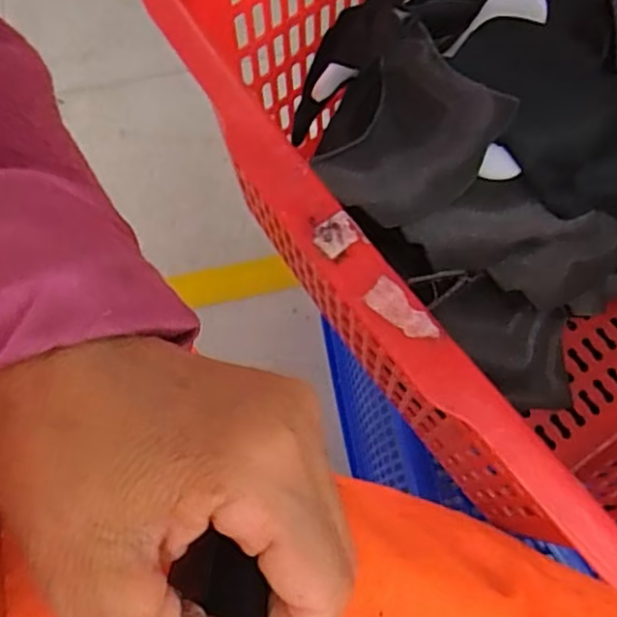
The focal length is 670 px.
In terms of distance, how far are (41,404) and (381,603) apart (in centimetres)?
17.7

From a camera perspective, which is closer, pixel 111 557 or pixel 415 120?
pixel 111 557

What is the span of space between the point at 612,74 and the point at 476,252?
0.163m

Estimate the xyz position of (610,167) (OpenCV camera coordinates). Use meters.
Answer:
(0.211, -0.098, 0.466)

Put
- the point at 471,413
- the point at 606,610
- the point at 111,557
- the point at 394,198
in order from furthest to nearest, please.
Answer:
the point at 394,198 → the point at 606,610 → the point at 471,413 → the point at 111,557

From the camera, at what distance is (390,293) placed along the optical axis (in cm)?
28.0

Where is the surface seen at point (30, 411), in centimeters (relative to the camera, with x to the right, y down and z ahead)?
(-6.5, 2.4, 15.6)

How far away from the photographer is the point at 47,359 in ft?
0.538

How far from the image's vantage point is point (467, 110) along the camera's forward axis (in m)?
0.432

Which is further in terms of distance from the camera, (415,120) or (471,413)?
(415,120)

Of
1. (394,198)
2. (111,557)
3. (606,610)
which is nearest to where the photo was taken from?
(111,557)

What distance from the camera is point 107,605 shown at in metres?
0.147

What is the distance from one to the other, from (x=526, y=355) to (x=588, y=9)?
9.84 inches

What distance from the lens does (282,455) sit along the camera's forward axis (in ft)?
0.495

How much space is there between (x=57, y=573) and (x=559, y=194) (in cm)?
39.6

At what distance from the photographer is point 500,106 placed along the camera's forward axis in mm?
423

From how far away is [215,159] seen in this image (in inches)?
42.27

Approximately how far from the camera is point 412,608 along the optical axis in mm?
270

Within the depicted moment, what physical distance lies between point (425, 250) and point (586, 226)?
12.3 cm

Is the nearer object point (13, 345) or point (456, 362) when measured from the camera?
point (13, 345)

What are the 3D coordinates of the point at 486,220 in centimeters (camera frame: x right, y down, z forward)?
(11.6, -5.7, 43.4)

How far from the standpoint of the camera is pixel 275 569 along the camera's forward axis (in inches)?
6.16
